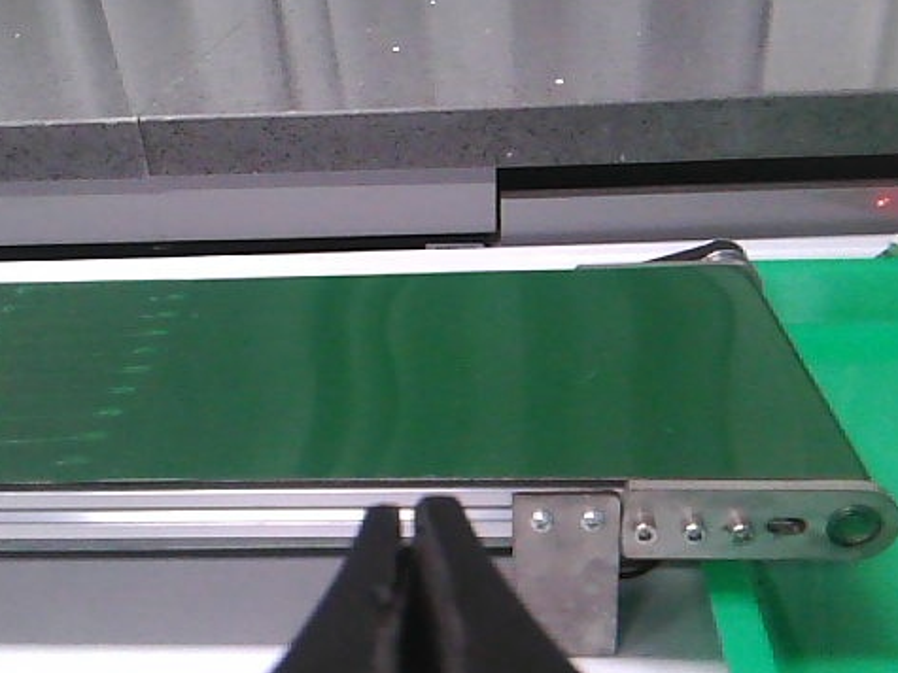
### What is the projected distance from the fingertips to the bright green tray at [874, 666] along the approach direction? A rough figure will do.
around 15 centimetres

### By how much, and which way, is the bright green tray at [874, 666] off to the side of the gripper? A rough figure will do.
15 centimetres right

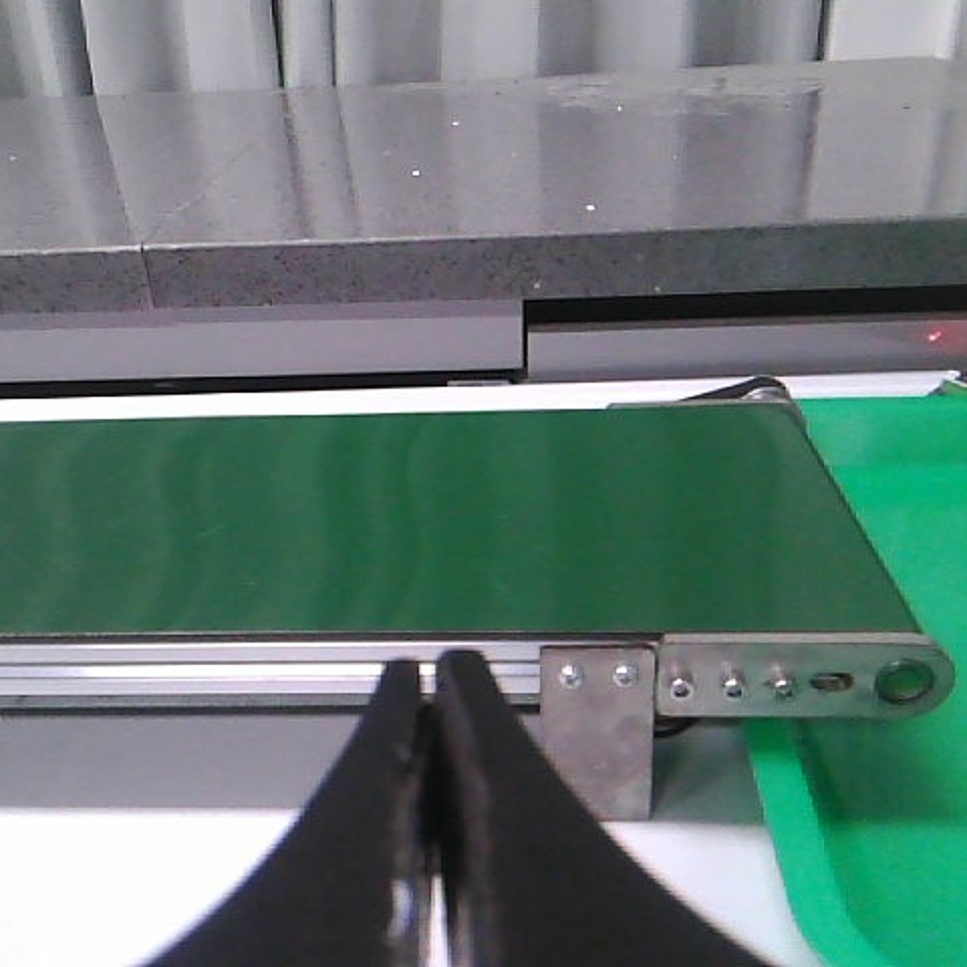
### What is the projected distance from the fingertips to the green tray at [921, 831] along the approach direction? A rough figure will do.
around 15 centimetres

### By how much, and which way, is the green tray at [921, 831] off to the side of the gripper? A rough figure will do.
15 centimetres right

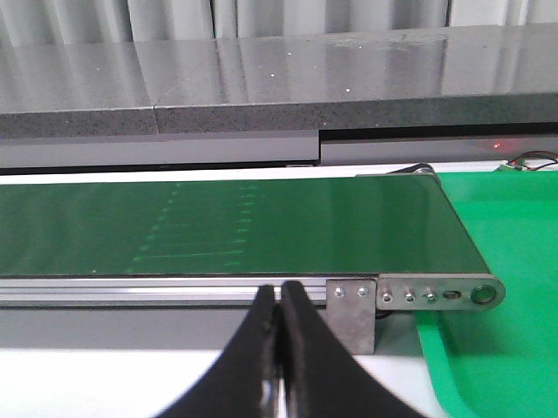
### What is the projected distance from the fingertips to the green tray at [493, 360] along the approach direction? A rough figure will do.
around 15 centimetres

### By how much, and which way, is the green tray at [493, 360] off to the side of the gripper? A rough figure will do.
15 centimetres right

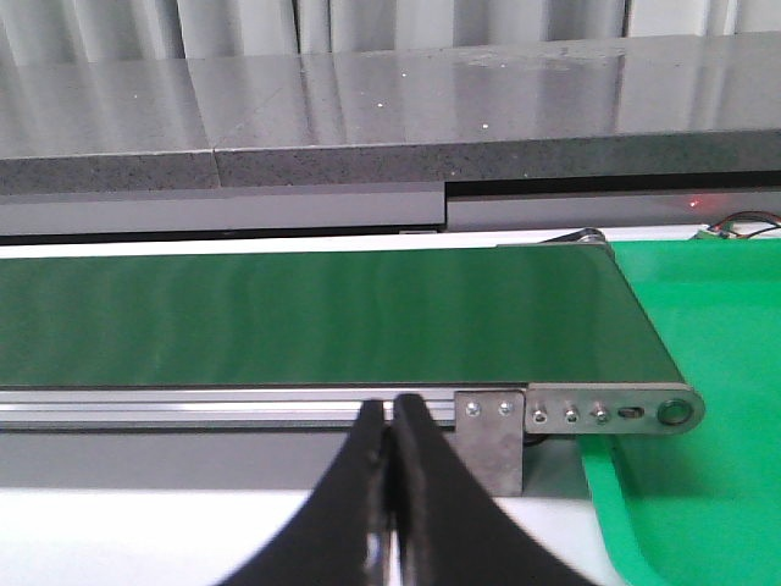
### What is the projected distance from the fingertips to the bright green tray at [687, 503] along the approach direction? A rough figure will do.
around 15 centimetres

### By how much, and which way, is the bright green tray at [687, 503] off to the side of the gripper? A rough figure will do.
15 centimetres right

